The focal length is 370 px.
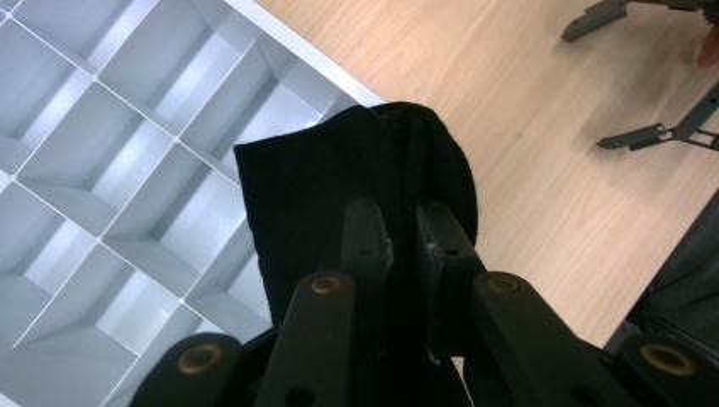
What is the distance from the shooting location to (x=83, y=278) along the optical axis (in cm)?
22.0

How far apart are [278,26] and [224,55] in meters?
0.096

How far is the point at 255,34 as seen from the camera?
0.207 m

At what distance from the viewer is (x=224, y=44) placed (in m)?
0.266

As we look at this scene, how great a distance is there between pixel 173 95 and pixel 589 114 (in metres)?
0.312

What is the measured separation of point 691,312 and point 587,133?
0.255 meters

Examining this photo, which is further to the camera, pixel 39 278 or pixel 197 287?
pixel 39 278

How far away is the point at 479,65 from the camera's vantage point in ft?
0.915

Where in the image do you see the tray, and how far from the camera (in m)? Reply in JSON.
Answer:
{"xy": [104, 128], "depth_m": 0.241}

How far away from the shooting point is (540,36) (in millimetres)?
282

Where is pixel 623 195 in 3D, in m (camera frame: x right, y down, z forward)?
(0.206, -0.005, 0.282)

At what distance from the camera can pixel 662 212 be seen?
0.930 ft

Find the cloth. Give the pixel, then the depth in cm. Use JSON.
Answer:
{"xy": [339, 170], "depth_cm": 13.5}

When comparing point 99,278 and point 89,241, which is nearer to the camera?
point 99,278

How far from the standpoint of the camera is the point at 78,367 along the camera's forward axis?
0.720 ft

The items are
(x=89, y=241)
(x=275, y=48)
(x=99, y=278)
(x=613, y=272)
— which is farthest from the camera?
(x=613, y=272)

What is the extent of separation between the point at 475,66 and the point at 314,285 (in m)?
0.260

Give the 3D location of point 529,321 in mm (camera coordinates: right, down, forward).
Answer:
(28, 20, 60)

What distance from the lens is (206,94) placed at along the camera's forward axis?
263mm
